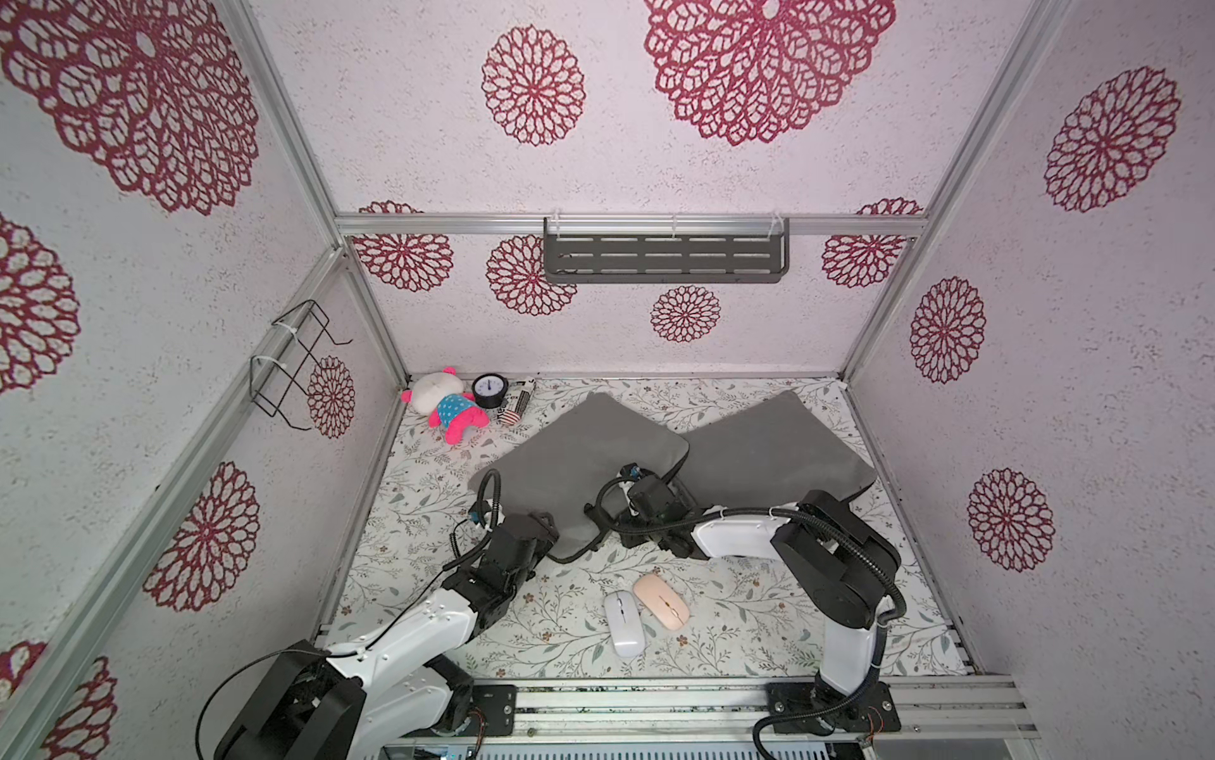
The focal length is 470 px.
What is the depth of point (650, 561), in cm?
92.1
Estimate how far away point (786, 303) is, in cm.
111.9
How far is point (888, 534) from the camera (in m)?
0.961
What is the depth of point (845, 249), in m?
1.013
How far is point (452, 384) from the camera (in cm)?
113.4
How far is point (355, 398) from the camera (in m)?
1.065
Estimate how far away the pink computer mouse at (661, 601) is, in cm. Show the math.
True span ≈ 12.1 cm
Opposite edges: (638, 575), (684, 627)
Span in pixels = √((684 - 638)² + (627 - 575)²) = 69 px
Depth = focal length · true span / span in pixels = 470 · 12.1 / 69 = 82.4 cm
